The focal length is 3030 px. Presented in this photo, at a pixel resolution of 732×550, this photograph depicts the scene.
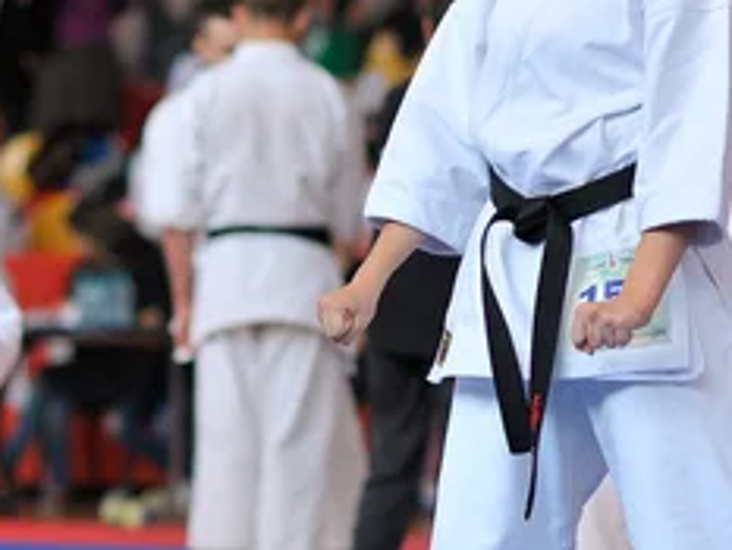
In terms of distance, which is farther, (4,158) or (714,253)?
(4,158)

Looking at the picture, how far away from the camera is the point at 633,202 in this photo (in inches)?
159

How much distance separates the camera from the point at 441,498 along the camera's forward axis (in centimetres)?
417

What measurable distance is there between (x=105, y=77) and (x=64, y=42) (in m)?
0.41

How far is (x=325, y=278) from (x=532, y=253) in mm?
4146

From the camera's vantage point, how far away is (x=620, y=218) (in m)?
4.04

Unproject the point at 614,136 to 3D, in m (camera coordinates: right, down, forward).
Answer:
(0.33, -0.18, 4.06)

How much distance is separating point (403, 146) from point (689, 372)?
53 cm

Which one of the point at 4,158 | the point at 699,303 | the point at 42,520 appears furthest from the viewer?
the point at 4,158

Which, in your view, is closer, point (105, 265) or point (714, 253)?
point (714, 253)

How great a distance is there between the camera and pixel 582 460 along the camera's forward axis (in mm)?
4183

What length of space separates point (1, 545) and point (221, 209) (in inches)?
135

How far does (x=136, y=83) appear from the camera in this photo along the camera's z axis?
1751 centimetres

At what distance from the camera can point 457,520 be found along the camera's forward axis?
4.12 meters

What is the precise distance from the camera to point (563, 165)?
4076 millimetres

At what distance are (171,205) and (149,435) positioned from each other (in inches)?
203

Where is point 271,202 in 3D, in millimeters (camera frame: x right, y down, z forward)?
(-255, -195, 8186)

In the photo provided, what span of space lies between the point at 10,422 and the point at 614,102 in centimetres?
1035

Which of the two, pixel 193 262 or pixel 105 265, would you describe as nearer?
pixel 193 262

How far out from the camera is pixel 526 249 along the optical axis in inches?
162

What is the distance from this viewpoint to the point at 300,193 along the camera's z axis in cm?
821

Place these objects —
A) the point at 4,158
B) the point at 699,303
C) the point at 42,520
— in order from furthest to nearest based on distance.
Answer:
the point at 4,158 > the point at 42,520 > the point at 699,303

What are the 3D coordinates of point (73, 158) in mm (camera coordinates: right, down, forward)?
(-1568, -624, 16250)
